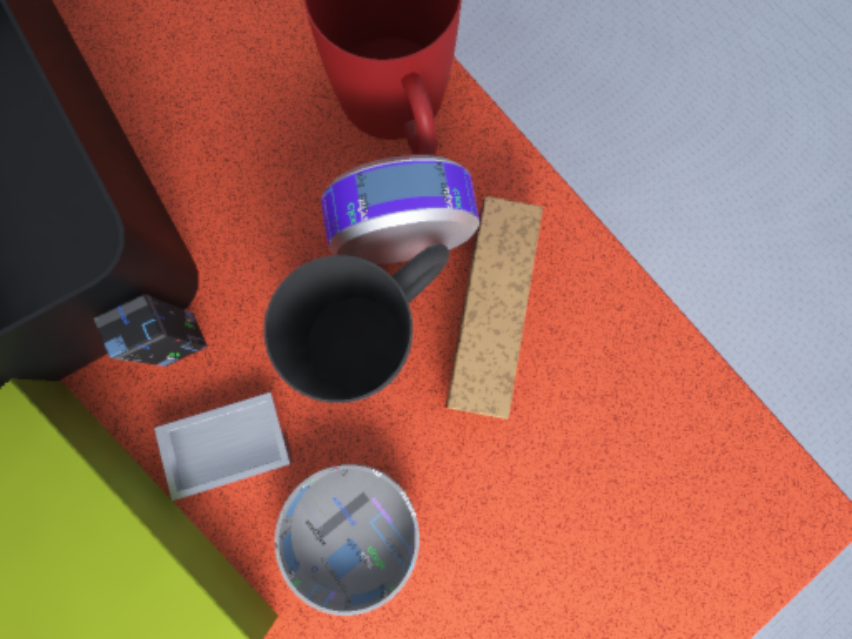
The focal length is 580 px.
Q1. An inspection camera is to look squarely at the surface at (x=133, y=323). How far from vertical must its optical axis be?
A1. 0°

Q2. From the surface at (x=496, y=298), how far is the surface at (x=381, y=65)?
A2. 5.4 inches

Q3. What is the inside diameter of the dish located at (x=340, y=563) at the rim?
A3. 3.0 inches

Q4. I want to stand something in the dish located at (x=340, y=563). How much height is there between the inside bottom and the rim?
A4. 0.9 inches

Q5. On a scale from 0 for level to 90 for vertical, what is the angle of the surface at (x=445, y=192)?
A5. 33°

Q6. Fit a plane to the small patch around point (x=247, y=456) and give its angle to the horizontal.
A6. 0°

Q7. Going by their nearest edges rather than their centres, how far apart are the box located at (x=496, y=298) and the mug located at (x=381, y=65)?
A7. 1.4 inches

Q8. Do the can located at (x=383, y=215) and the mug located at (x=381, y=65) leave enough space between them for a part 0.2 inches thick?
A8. yes

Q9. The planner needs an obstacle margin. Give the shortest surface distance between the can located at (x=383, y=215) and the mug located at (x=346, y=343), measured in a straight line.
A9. 0.2 inches

